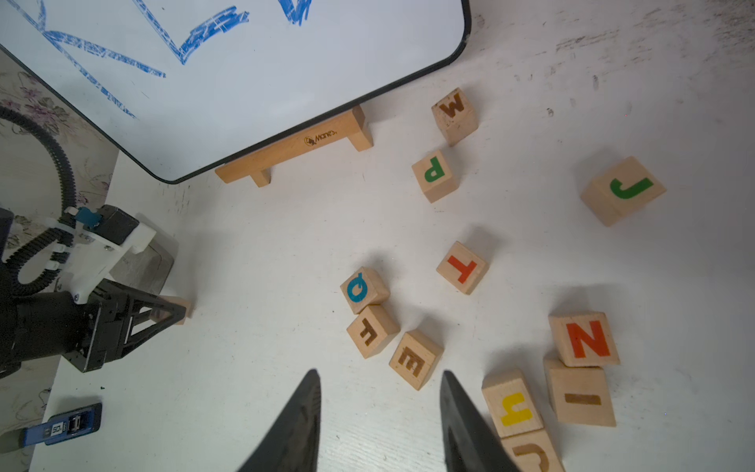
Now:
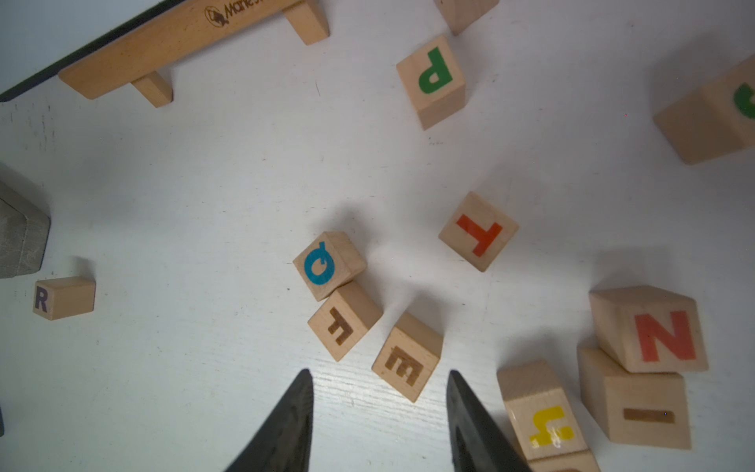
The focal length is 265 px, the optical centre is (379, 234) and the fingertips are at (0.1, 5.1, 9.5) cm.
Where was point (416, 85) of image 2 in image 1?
[423, 177]
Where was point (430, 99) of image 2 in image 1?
[431, 185]
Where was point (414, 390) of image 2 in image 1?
[418, 380]
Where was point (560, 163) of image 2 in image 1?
[521, 225]
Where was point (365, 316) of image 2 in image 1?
[386, 326]
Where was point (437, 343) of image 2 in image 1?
[438, 351]
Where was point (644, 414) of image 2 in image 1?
[579, 398]
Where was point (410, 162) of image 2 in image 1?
[421, 223]
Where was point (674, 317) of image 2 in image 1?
[592, 325]
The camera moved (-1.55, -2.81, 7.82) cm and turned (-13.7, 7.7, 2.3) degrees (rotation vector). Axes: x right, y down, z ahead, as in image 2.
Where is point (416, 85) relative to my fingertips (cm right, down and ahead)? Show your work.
Same point in image 1: (423, 177)
Lens distortion: small
With the camera's turn undone = (423, 177) rotated by (13.7, -7.7, -2.3) degrees = (385, 106)
Parallax in x = 385 - 416 = -31 px
Pixels from centre = 385 - 379 = 6 px
Depth = (focal length * move right - pixels from centre * move ahead) / parallax = (265 * (-1.55) - 6 * 7.82) / (-31) = (-410.75 - 46.92) / (-31) = -457.67 / (-31) = 14.8 cm
Right of the camera ~ 2.0 cm
Down from the camera ~ -7.7 cm
From the fingertips = (right, down, depth) - fingertips = (2.0, -7.7, 14.8) - (0.1, 5.1, 9.5) = (1.9, -12.8, 5.3) cm
Would closing now pinch that exact spot? no
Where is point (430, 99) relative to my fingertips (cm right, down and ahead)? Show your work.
Same point in image 1: (431, 185)
Lens distortion: small
With the camera's turn undone = (431, 185) rotated by (13.7, -7.7, -2.3) degrees = (394, 115)
Parallax in x = 394 - 430 = -36 px
Pixels from centre = 394 - 379 = 15 px
Depth = (focal length * move right - pixels from centre * move ahead) / parallax = (265 * (-1.55) - 15 * 7.82) / (-36) = (-410.75 - 117.3) / (-36) = -528.05 / (-36) = 14.7 cm
Right of the camera ~ 2.8 cm
Down from the camera ~ -7.0 cm
From the fingertips = (right, down, depth) - fingertips = (2.8, -7.0, 14.7) - (0.1, 5.1, 9.5) = (2.7, -12.1, 5.2) cm
Would closing now pinch that exact spot? no
